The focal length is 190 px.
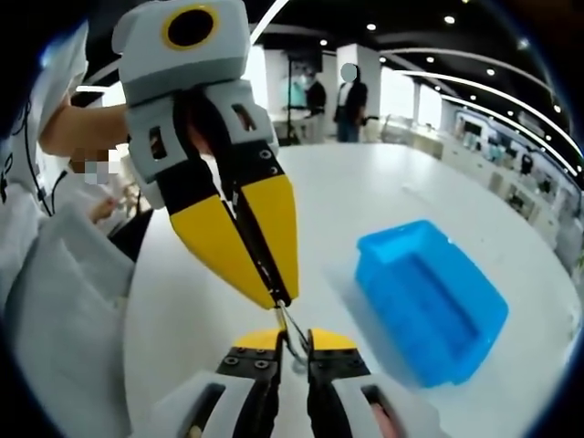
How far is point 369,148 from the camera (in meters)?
0.738

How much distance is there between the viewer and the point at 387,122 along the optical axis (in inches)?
87.11

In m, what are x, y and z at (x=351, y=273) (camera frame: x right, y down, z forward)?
(0.070, 0.048, 0.224)

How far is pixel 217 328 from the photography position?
16.7 cm

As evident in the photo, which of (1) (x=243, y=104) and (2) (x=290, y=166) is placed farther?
(2) (x=290, y=166)

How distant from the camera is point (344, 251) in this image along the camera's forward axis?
25.4 cm

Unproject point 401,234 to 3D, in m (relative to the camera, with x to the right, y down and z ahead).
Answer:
(0.133, 0.001, 0.212)

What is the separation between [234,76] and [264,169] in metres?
0.067

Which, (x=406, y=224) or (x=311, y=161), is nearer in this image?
(x=406, y=224)

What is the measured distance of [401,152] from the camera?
737 millimetres

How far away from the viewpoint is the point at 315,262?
0.240 metres

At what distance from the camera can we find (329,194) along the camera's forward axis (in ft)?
1.257

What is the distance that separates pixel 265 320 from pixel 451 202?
20.14 inches

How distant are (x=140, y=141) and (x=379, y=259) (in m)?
0.195

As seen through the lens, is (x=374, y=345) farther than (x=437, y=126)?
No

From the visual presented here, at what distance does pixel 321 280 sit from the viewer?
0.217 meters

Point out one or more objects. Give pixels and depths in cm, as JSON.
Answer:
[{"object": "container", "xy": [429, 302], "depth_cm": 17.6}]

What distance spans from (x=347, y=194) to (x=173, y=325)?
1.214 ft
